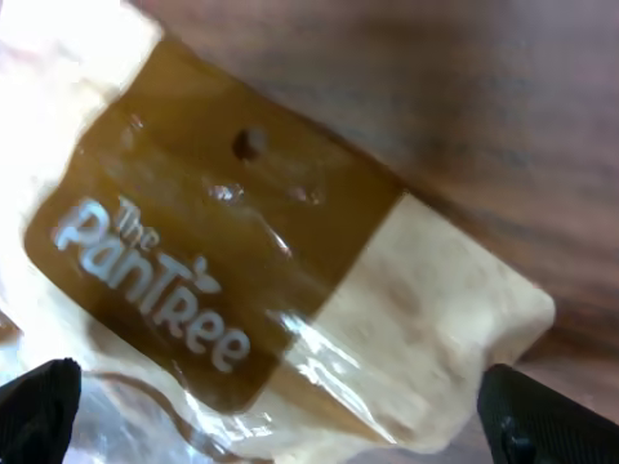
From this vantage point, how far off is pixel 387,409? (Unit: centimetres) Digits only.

10.4

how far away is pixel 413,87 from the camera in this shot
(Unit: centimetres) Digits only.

8.9

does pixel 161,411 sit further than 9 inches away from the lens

No

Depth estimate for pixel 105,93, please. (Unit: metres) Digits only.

0.104

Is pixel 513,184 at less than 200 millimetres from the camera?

Yes

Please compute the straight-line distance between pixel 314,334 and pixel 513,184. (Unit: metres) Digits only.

0.056

